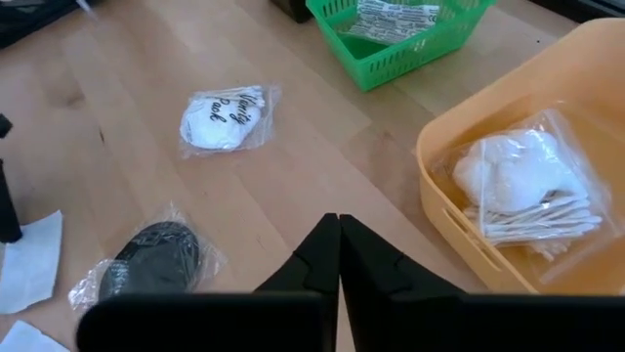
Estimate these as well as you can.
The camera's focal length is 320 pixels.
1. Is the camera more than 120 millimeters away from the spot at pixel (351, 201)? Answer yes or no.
Yes.
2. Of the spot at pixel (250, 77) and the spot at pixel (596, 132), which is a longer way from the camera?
The spot at pixel (250, 77).
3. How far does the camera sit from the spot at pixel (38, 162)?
364 millimeters.
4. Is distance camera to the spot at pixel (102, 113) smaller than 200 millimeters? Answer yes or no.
No.
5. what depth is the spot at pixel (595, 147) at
266 millimeters.
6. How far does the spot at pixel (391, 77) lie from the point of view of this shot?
332 millimeters.
